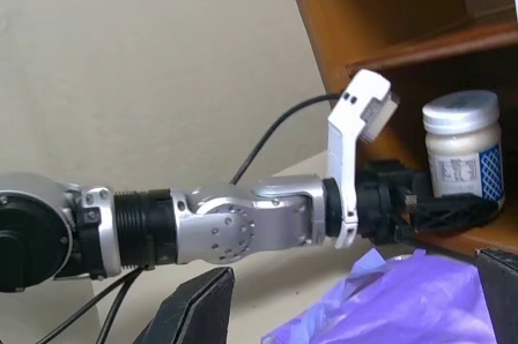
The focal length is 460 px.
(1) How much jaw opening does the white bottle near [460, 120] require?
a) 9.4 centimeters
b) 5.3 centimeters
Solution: b
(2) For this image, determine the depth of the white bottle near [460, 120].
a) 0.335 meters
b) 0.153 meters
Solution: a
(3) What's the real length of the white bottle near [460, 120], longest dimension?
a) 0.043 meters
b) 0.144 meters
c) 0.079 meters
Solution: c
